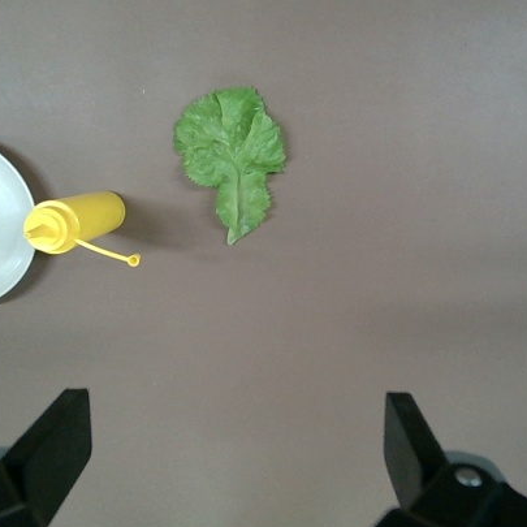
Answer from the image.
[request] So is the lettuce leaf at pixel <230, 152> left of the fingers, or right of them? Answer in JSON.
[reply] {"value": "left"}
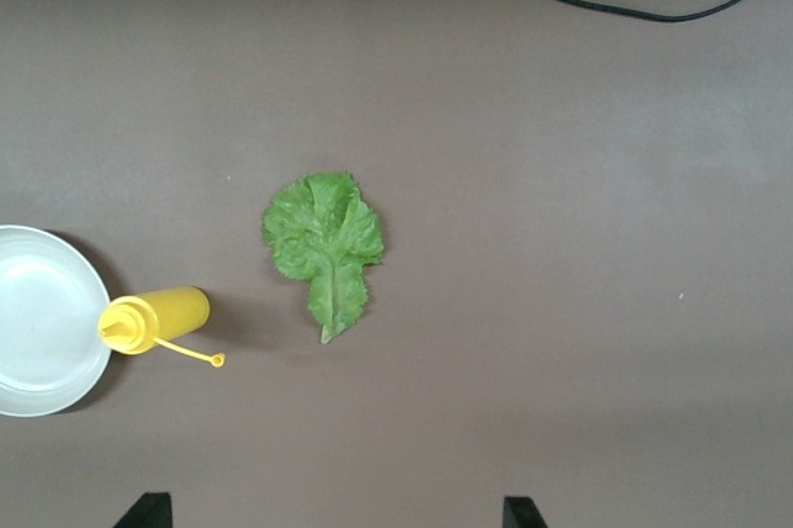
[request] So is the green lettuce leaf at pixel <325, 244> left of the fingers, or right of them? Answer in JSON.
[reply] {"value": "left"}
